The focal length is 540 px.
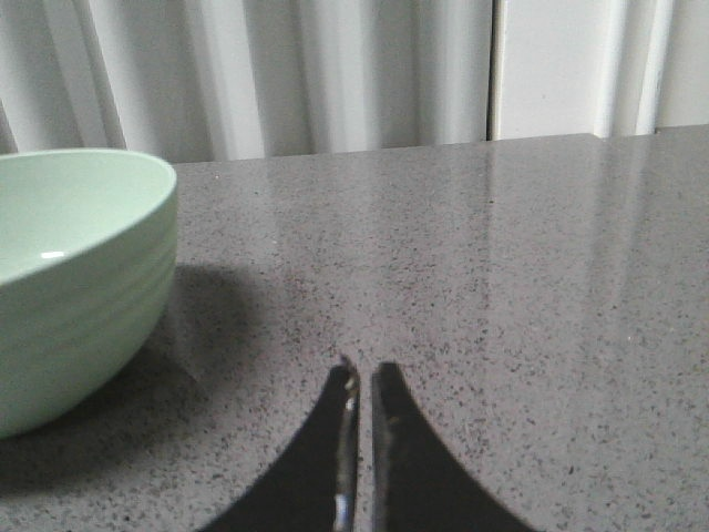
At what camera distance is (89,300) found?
20.6 centimetres

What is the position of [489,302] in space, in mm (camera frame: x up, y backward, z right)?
(-29, -328, 79)

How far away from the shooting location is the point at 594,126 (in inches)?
25.23

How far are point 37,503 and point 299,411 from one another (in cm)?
10.9

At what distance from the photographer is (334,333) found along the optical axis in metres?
0.31

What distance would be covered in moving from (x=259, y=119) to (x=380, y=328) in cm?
41.0

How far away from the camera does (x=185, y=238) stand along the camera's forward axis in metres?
0.45

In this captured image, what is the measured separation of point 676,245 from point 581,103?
1.006ft

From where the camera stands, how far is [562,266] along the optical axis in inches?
14.24

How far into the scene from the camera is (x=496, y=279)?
1.155ft

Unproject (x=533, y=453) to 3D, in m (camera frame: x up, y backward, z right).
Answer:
(-0.081, -0.223, 0.071)

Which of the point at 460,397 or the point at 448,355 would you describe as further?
the point at 448,355

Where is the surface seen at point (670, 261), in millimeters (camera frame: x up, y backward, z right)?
(-4, -358, 204)

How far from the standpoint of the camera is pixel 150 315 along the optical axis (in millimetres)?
249

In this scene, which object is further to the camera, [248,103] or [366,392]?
[248,103]

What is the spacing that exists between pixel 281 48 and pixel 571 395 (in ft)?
1.69

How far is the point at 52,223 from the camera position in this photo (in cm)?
33.7

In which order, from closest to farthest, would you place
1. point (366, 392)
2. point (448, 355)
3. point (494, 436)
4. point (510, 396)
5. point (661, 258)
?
point (366, 392), point (494, 436), point (510, 396), point (448, 355), point (661, 258)

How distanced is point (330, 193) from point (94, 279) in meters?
0.33

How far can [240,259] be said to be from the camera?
402 mm

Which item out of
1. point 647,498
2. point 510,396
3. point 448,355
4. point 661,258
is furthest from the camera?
point 661,258

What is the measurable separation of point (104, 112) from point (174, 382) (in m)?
0.50
